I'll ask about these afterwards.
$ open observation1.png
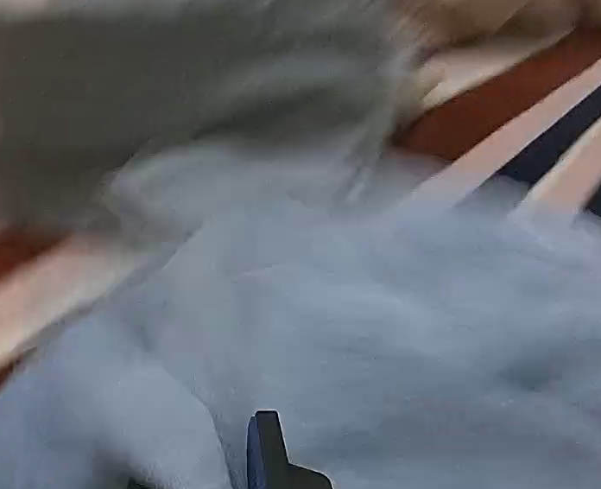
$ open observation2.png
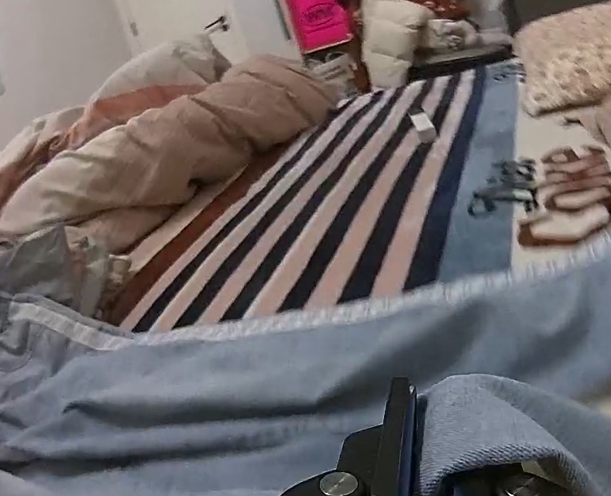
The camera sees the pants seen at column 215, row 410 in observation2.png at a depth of 324mm.
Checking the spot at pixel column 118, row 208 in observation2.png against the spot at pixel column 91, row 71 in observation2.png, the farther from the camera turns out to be the spot at pixel column 91, row 71 in observation2.png.
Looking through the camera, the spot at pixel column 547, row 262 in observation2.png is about 364mm away.
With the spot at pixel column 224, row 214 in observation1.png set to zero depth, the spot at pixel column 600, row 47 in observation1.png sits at 332mm.
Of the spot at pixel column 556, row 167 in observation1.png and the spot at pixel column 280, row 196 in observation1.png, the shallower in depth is the spot at pixel column 280, row 196 in observation1.png.
